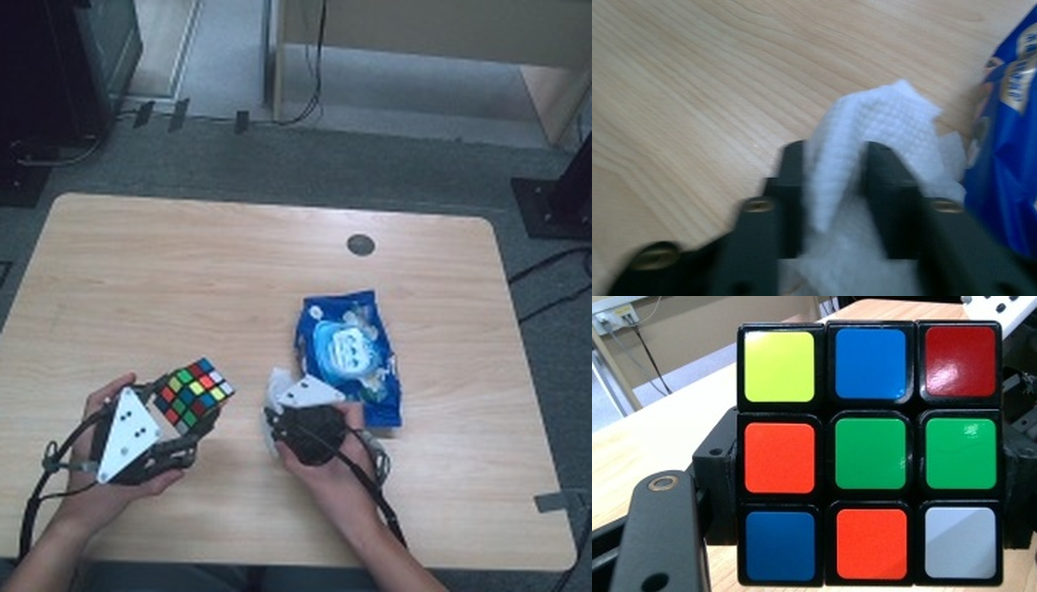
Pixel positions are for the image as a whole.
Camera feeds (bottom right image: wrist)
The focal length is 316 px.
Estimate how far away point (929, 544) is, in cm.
7.1
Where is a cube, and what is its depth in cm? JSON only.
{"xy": [869, 451], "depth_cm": 7.2}
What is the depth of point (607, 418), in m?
2.03
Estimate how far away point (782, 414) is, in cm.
7.3
